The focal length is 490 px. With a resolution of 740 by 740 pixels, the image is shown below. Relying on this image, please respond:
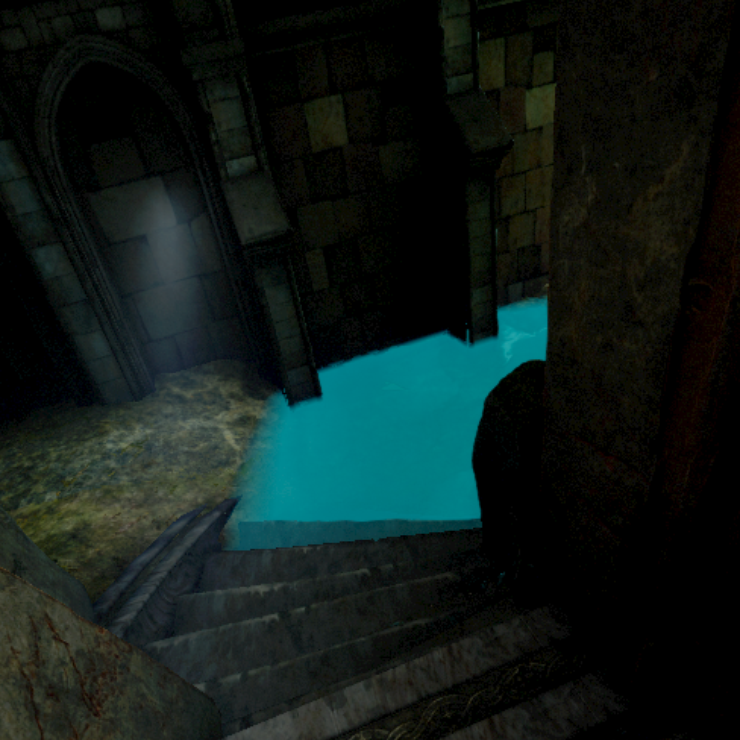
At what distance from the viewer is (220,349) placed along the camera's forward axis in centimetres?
836

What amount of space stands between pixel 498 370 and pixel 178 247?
18.6 feet

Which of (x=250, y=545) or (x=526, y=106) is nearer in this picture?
(x=250, y=545)

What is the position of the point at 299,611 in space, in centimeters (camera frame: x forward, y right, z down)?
(342, -52, 179)

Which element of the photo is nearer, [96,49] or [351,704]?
[351,704]

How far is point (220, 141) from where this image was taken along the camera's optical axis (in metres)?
6.49

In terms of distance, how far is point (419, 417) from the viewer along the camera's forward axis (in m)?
7.98

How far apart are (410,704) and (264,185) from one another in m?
6.35

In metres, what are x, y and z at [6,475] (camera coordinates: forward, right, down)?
(5.96, -4.85, 1.40)

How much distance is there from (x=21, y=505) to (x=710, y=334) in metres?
6.70

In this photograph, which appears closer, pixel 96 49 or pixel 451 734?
pixel 451 734

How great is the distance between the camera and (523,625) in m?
2.16

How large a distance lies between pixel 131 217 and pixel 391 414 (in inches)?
198

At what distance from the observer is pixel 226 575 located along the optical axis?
454cm

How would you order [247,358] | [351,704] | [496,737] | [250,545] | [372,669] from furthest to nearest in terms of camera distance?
[247,358], [250,545], [372,669], [351,704], [496,737]

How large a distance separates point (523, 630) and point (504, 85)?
8.57 metres

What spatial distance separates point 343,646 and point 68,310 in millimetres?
6214

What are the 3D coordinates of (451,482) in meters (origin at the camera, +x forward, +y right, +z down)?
(6.53, 1.07, 1.53)

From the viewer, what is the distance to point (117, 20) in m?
5.90

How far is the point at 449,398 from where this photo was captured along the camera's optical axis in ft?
27.0

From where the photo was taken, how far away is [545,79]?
339 inches

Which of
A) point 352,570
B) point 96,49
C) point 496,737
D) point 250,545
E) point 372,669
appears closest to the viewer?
point 496,737

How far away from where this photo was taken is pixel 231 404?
7.75 m
